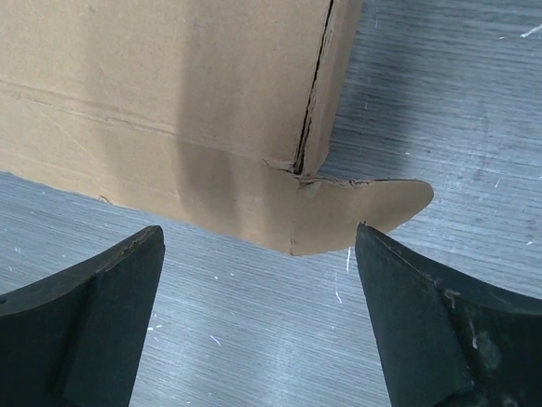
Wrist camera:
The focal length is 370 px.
Input: Measure the gap from the fingertips to the cardboard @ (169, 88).
(a) 4.8 inches
(b) 2.6 inches
Output: (b)
